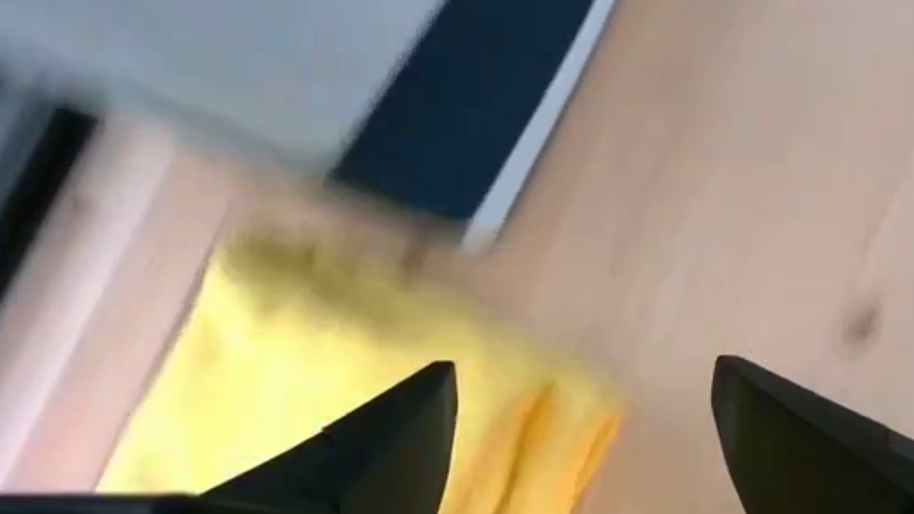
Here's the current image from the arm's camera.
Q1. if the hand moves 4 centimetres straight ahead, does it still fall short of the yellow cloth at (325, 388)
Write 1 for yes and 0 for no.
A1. 1

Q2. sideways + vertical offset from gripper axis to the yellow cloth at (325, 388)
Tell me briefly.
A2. You'd move 0.08 metres to the left and 0.04 metres down.

